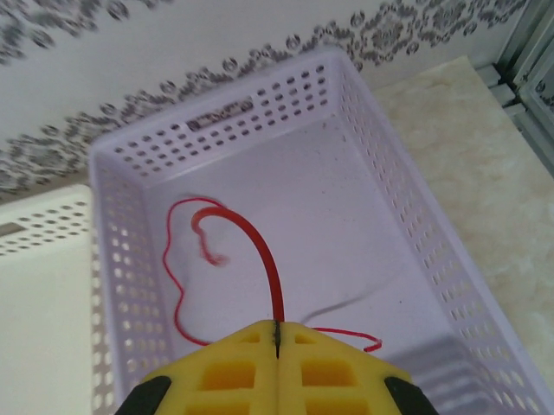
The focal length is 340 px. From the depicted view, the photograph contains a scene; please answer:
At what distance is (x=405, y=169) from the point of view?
25.7 cm

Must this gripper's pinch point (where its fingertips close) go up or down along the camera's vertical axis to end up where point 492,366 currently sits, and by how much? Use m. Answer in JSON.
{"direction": "down", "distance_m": 0.070}

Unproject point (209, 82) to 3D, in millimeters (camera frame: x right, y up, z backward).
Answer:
(-63, 120, -315)

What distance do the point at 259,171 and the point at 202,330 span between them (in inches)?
6.64

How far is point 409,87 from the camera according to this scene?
375 millimetres

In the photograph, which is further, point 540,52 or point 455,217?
point 540,52

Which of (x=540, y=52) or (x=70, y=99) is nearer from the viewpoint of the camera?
(x=70, y=99)

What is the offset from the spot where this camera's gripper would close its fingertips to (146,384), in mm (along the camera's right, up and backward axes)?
(-25, 4, 31)

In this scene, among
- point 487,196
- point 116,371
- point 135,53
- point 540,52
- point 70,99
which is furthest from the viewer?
point 540,52

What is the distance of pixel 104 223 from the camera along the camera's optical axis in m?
0.288

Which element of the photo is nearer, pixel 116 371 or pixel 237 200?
pixel 116 371

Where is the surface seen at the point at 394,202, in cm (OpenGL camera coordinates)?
(10.6, 0.8, -30.9)

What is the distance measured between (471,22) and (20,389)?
1.857 ft

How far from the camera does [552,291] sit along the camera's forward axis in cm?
27.6

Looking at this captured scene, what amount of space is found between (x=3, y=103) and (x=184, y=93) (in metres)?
0.146

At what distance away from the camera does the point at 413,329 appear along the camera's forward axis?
0.282 m

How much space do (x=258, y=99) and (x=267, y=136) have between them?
0.051m

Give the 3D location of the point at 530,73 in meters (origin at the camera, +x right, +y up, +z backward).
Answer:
(0.276, 0.150, -0.368)

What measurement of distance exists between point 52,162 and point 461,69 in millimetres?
449

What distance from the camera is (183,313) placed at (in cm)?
32.2

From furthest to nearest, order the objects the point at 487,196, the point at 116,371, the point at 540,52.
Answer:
1. the point at 540,52
2. the point at 487,196
3. the point at 116,371

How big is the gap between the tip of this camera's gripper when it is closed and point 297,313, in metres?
0.219

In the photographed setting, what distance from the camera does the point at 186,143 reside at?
34.6 centimetres

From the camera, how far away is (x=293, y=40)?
299 millimetres

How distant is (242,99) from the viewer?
1.063 feet

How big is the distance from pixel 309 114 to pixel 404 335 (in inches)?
9.26

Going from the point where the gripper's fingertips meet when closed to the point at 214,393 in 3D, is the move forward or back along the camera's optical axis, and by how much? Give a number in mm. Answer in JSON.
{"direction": "back", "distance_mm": 34}
